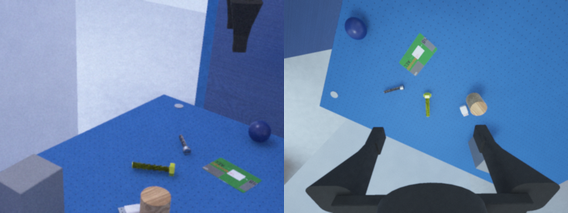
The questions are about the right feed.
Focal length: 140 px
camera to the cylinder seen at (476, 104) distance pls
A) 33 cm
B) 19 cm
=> A
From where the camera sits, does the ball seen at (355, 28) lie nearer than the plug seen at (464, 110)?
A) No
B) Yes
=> B
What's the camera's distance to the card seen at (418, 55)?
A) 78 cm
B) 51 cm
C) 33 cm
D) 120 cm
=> C
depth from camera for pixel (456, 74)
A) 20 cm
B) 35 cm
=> B
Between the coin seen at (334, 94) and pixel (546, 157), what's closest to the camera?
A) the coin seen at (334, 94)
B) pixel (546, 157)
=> A
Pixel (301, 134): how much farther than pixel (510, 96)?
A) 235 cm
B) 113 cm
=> B
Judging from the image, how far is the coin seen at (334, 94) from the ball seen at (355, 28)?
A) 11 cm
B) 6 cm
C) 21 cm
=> C
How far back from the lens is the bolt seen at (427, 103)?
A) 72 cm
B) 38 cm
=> B
